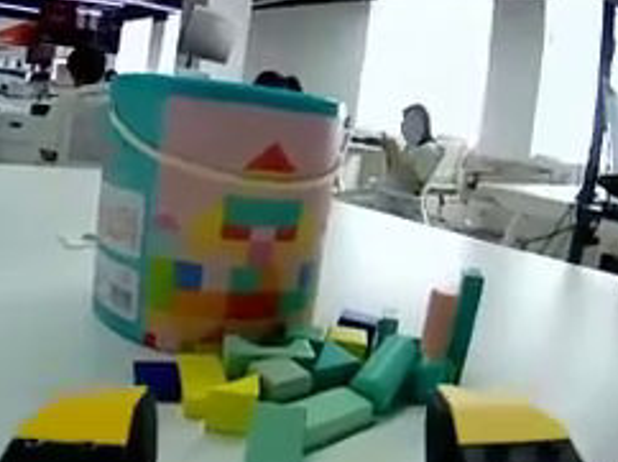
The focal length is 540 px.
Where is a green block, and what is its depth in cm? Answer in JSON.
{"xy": [274, 453], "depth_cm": 25.7}
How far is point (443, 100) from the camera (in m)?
5.394
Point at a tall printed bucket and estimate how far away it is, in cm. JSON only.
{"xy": [218, 177], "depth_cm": 36.4}
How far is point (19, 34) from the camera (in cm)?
540.7
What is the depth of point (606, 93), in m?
1.080
